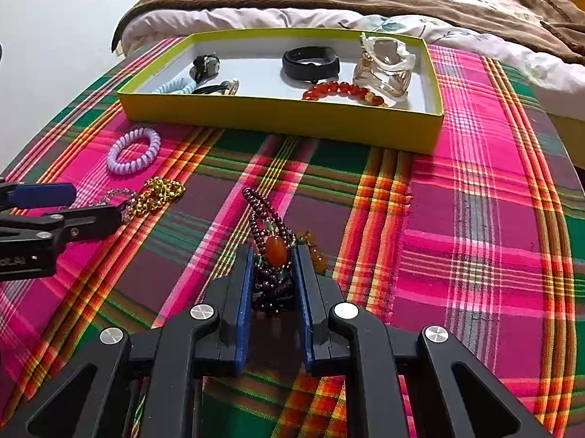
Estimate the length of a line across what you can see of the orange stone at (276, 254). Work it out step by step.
Physical size ≈ 1.2 cm
Edge pixels: (276, 235), (276, 267)
Apparent size = 267 - 235 = 32 px
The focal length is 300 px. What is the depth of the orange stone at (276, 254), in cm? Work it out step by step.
Distance = focal length × physical size / apparent size = 300 × 1.2 / 32 = 11.2 cm
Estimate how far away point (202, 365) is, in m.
0.061
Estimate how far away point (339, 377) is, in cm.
10.6
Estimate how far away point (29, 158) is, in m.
0.267
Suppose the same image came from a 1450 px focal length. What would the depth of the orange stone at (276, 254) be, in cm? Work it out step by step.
Distance = focal length × physical size / apparent size = 1450 × 1.2 / 32 = 54.4 cm
